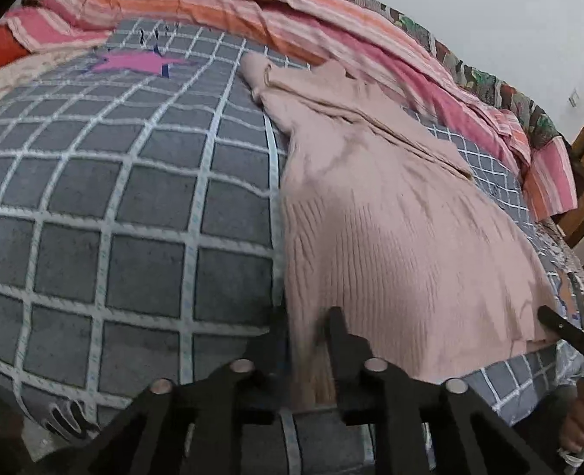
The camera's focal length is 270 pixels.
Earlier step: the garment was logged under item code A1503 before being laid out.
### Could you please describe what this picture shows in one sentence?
A pale pink garment lies spread out on a dark grey checked cloth with a pink patterned border, with dark gripper parts visible at the bottom and right edges.

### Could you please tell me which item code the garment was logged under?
Item code A1503

### in the picture how much farther away the surface at (207,145) is than the surface at (134,183)
3.5 centimeters

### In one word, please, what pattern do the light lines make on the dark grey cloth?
Checked

### How much farther from the camera is the pale pink ribbed knit sweater at pixel (398,224) than the grey checked bedspread at pixel (117,206)?
4.6 centimeters

